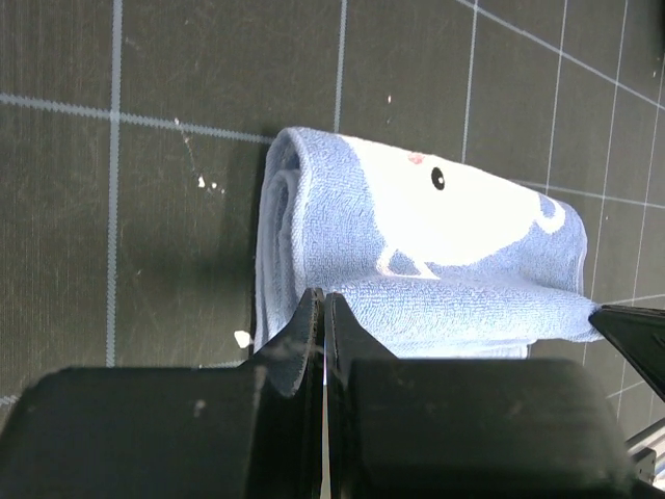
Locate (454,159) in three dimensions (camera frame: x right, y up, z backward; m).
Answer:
(0.080, 0.061, -0.269)

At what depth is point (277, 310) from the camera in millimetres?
182

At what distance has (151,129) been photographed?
166 millimetres

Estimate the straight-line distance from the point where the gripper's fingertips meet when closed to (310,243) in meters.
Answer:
0.032

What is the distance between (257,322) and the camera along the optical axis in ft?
0.661

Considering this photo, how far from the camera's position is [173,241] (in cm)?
17.6

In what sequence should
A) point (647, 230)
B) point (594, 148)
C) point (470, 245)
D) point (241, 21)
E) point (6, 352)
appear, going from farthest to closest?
point (647, 230), point (594, 148), point (470, 245), point (241, 21), point (6, 352)

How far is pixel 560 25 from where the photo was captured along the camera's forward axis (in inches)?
12.70

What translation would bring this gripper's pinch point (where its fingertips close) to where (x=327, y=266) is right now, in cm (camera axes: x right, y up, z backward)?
(0.1, 1.2, -2.9)

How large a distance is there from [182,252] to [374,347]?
0.117 meters

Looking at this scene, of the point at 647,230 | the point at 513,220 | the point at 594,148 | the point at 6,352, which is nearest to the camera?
the point at 6,352

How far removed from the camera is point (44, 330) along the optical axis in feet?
0.501

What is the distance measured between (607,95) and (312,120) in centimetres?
32.7

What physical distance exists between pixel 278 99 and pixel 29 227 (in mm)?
117

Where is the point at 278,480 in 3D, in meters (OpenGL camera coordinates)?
(-0.007, -0.029, -0.051)

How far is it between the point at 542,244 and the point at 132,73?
26.1 cm

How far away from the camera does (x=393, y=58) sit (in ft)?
0.761

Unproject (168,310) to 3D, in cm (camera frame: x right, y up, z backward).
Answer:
(-7.2, -2.6, -17.8)

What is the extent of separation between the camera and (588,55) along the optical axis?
0.352 metres

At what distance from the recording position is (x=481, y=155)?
28.5 cm

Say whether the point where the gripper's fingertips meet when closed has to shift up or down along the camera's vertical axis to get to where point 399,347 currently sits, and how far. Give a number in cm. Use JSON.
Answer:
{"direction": "down", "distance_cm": 2.3}

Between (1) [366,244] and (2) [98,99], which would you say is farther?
(1) [366,244]

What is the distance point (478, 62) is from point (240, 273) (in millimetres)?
213

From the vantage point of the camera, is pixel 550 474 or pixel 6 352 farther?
pixel 6 352

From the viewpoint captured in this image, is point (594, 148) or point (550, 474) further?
point (594, 148)

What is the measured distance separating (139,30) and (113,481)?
0.179 m

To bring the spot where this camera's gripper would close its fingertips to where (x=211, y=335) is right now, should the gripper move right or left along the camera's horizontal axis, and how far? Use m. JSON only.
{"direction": "left", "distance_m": 0.053}
